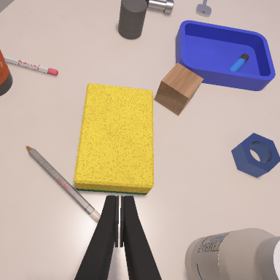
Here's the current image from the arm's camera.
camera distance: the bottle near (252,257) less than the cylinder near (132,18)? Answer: yes
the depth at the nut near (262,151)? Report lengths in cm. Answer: 26.9 centimeters
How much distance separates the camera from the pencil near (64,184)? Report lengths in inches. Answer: 8.5 inches
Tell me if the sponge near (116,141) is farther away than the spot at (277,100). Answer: no
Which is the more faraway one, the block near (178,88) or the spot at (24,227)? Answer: the block near (178,88)
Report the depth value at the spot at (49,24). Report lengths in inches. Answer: 12.3 inches
